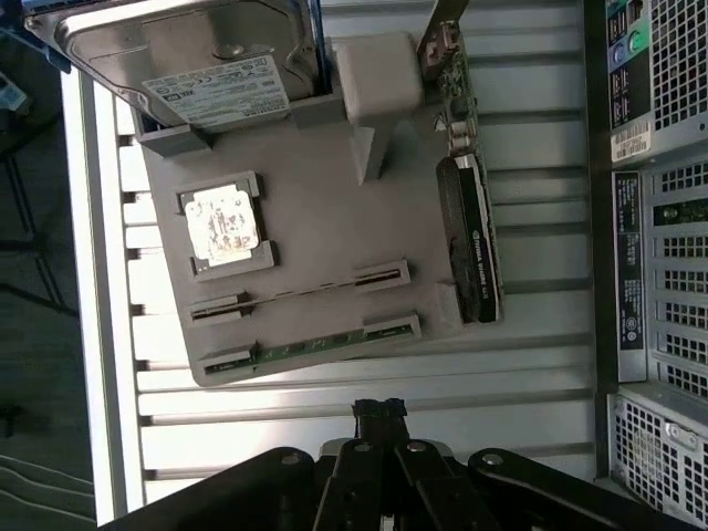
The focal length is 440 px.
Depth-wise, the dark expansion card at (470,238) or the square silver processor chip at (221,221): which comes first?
The dark expansion card.

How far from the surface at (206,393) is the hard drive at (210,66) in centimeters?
21.5cm.

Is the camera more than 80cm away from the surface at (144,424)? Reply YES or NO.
NO.

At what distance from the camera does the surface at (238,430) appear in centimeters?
30.8cm.

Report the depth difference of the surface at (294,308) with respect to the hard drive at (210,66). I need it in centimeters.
10.0cm.

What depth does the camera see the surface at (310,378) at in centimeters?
30.7cm.

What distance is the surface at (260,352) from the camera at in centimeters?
29.5cm.

